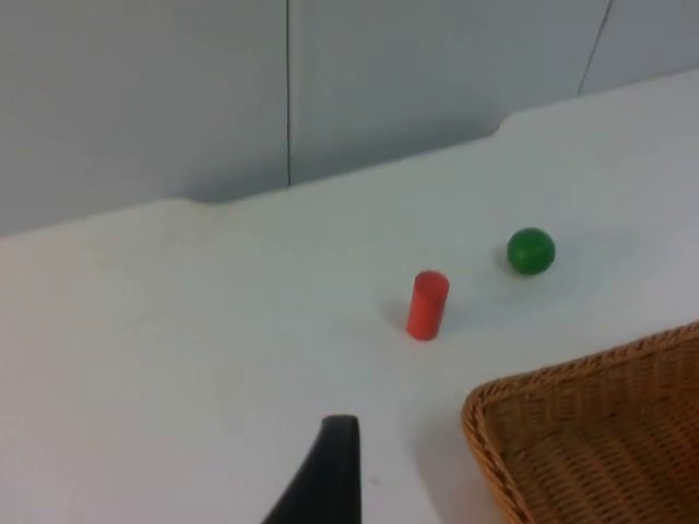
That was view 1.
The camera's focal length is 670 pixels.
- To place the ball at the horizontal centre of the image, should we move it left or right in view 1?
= left
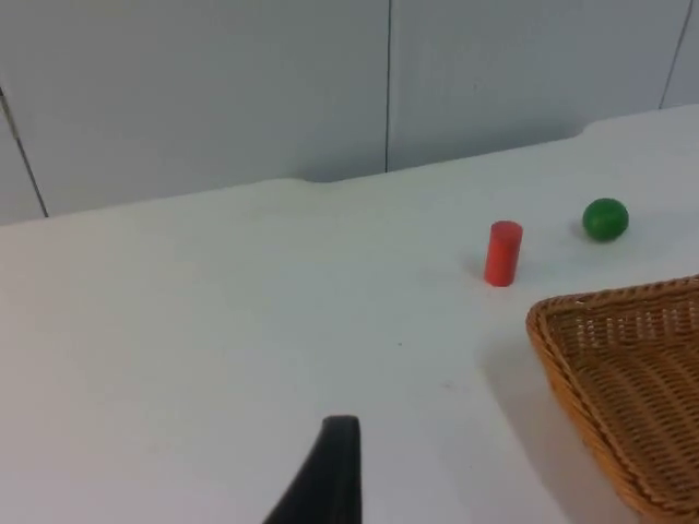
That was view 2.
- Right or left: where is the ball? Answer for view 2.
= right
